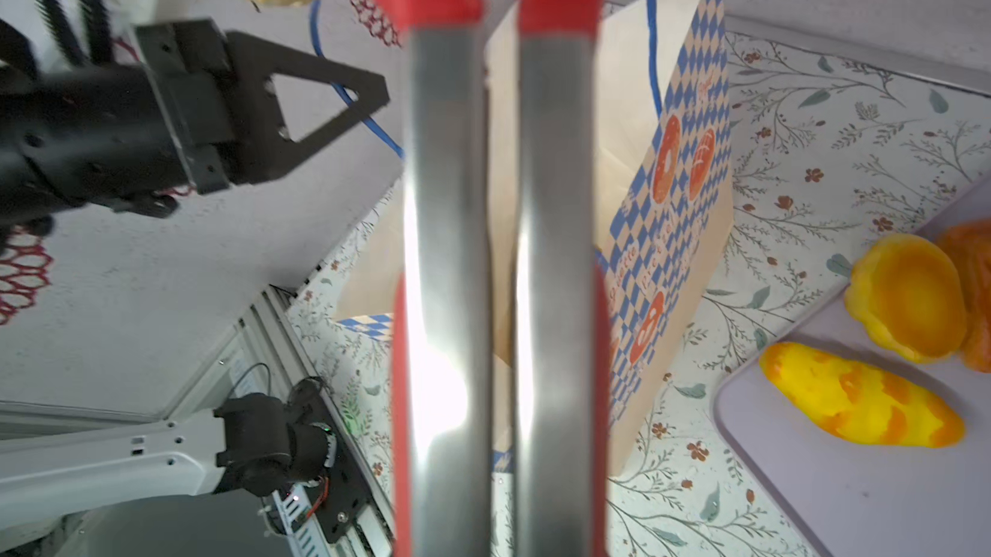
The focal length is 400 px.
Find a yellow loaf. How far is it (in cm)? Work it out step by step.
Location: (862, 402)
Opposite edges: (847, 441), (872, 366)
Size in pixels = √((872 - 847)² + (441 - 366)²) = 79 px
True size ≈ 5.8 cm
Depth = focal length × true size / size in pixels = 400 × 5.8 / 79 = 29.4 cm
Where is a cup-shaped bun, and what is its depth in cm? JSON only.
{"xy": [909, 296], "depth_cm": 31.3}
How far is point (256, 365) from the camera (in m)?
0.643
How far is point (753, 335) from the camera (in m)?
0.390
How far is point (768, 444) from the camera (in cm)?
35.1
